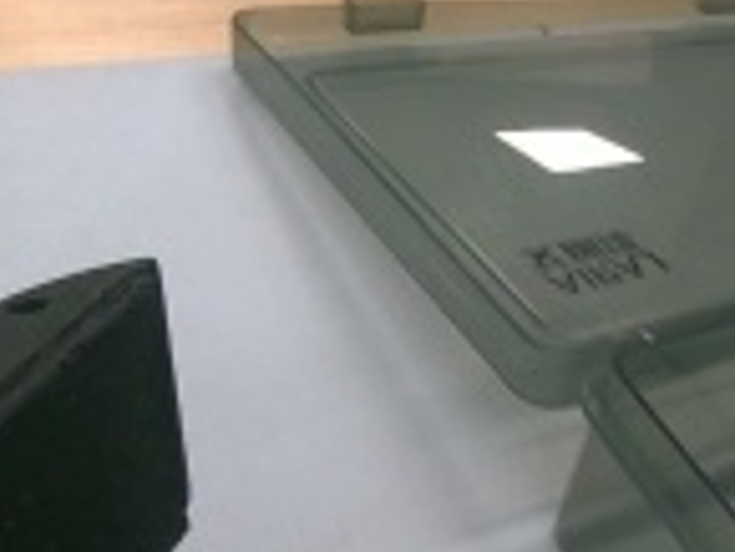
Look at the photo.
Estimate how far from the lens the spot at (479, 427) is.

Somewhere near 19.6 cm.

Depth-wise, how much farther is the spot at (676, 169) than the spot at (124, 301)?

The spot at (676, 169) is farther by 17.9 cm.

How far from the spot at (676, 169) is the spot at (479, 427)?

Close to 10.5 cm.

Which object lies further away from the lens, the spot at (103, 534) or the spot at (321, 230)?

The spot at (321, 230) is the farther one.

